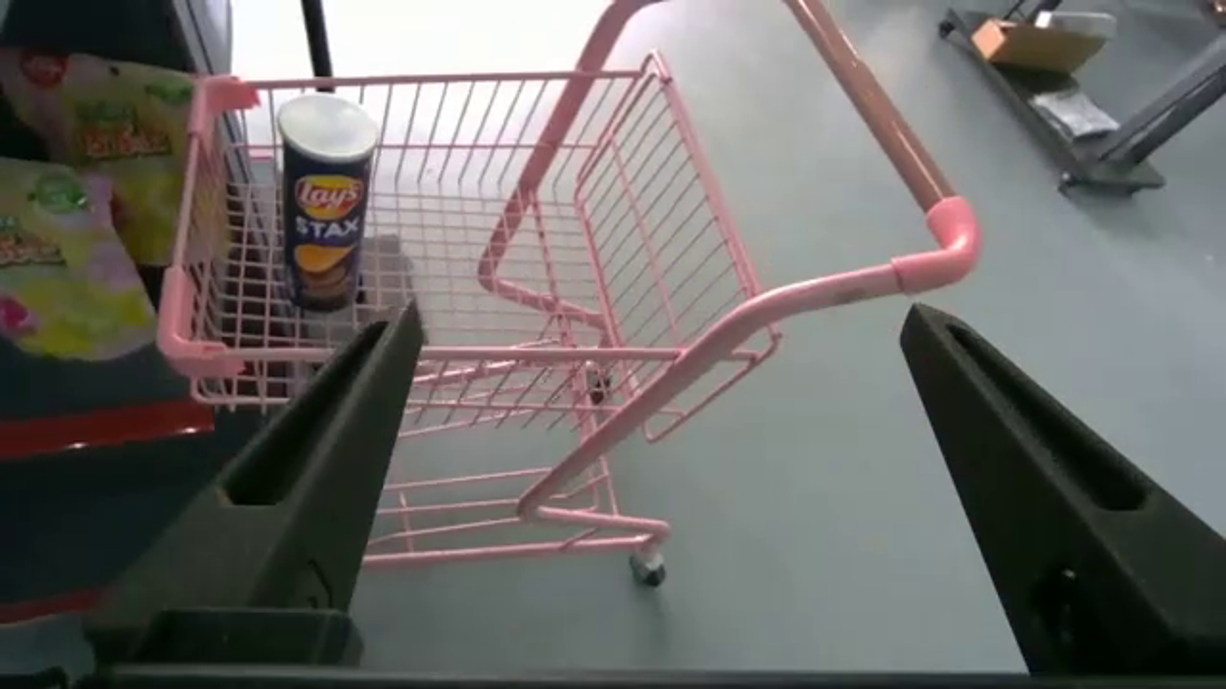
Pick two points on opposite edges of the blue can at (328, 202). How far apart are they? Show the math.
Actual size ≈ 6.2 cm
Edge pixels: (282, 202), (366, 202)
Size in the image = 366 − 282 = 84 px
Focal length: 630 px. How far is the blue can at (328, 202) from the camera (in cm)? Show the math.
Depth = focal length × actual size ÷ size in the image = 630 × 6.2 ÷ 84 = 46.5 cm
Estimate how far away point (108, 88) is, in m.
0.583
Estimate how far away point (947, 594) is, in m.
1.372
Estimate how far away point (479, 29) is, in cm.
201.7
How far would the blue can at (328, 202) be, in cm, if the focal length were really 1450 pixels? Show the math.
Depth = focal length × actual size ÷ size in the image = 1450 × 6.2 ÷ 84 = 107.0 cm
